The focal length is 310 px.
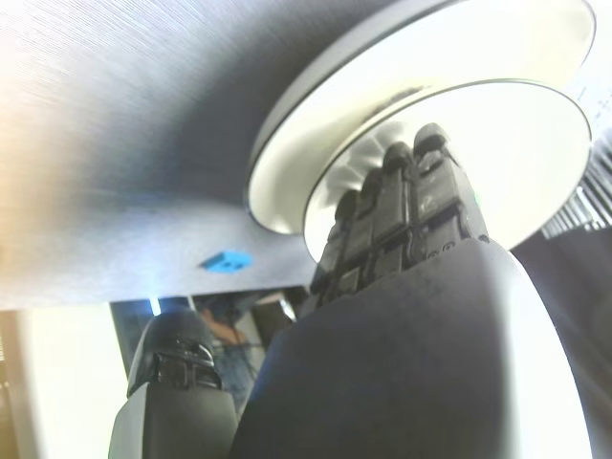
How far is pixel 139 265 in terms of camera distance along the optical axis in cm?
23.0

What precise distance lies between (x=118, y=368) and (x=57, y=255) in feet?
1.13

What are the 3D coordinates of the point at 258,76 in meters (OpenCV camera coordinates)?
(-0.027, -0.065, 0.123)

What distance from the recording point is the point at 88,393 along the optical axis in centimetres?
41.3

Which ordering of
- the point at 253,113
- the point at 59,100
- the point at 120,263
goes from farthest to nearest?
the point at 120,263, the point at 253,113, the point at 59,100

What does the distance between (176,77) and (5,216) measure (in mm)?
106

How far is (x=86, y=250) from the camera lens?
18.5 centimetres

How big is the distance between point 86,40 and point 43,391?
49.4cm

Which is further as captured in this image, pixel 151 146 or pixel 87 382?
pixel 87 382

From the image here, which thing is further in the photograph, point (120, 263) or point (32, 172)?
point (120, 263)

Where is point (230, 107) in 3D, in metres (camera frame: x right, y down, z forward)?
(-0.040, -0.057, 0.131)

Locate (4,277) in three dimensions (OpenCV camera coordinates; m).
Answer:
(-0.190, 0.020, 0.180)

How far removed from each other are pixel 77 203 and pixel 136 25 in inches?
3.81

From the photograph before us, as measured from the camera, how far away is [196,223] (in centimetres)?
20.8

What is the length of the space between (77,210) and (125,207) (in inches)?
0.80

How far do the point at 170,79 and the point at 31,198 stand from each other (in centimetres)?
8.6

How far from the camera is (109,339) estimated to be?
0.45 metres

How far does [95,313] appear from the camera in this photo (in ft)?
1.49

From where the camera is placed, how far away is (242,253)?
0.29 meters

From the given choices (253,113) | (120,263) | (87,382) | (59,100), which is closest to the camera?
(59,100)

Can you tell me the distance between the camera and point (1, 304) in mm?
203

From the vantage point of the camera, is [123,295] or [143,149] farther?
[123,295]

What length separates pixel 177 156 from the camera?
144 millimetres
